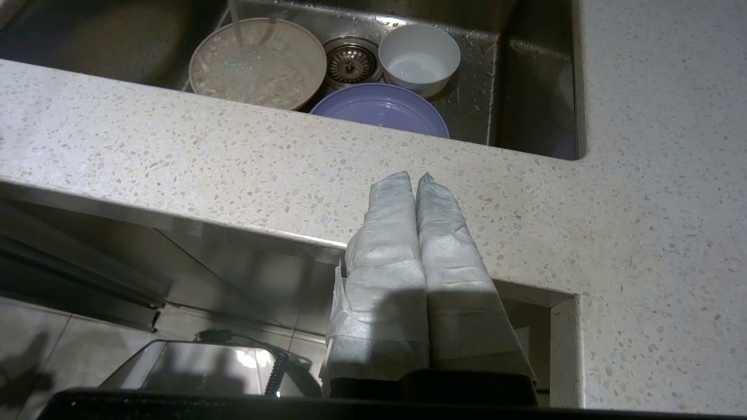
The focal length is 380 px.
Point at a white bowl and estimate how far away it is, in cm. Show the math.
Position in the image: (418, 50)
Opposite edges: (382, 42), (453, 72)
Apparent span = sqrt((453 - 382)^2 + (72 - 42)^2) = 77 px
True span: about 12.0 cm
Distance from the camera = focal length * true span / apparent span = 380 * 12.0 / 77 = 59.2 cm
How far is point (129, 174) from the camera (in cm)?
25.1
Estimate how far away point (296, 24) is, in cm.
63.1
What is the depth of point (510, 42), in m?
0.562
